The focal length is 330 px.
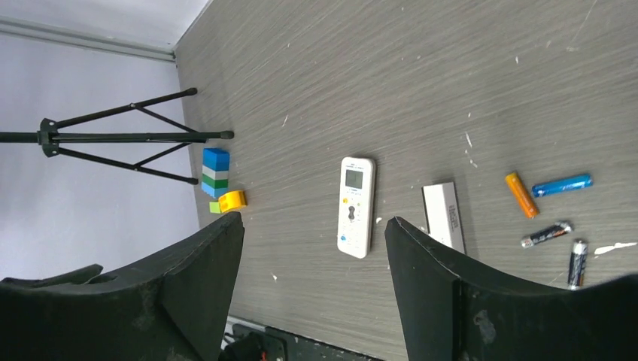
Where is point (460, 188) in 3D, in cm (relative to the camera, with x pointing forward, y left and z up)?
(34.8, -14.9, -0.7)

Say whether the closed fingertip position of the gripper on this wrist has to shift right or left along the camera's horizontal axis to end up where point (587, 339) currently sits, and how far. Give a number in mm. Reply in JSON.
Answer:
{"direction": "right", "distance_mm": 38}

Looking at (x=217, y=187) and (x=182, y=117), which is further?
(x=182, y=117)

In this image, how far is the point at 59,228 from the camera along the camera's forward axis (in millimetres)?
709

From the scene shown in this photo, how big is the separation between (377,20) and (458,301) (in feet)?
1.34

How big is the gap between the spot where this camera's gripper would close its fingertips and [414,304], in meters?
0.06

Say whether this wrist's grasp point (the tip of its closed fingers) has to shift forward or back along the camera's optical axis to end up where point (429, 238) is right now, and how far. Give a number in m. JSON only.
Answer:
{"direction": "back", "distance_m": 0.041}

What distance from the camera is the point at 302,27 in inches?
19.97

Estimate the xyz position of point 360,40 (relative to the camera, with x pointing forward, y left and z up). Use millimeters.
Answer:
(428, -53, 187)

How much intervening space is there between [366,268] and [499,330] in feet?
1.33

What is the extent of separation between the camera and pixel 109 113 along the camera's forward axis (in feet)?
2.14

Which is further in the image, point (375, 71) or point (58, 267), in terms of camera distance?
point (58, 267)

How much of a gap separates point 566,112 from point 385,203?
0.21m

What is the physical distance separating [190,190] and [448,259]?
0.92 meters

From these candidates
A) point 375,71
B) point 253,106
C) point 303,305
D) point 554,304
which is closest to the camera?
point 554,304

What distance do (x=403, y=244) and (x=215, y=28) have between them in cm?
74.3

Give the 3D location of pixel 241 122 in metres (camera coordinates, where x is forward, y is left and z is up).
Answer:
(0.663, 0.163, 0.120)

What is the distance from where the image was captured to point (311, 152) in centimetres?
51.6

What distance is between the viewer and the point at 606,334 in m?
0.04

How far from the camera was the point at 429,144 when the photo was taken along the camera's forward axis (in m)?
0.37

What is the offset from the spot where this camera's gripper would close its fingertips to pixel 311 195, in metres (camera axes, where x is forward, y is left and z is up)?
(0.372, 0.011, -0.005)

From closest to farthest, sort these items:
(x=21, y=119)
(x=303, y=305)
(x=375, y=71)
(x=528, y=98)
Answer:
(x=528, y=98)
(x=375, y=71)
(x=303, y=305)
(x=21, y=119)

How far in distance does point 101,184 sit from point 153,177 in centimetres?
11.8

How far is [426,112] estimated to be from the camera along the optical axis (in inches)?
14.53

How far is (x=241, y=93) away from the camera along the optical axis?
655 mm

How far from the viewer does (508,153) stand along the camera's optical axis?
31.1cm

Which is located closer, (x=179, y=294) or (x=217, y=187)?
(x=179, y=294)
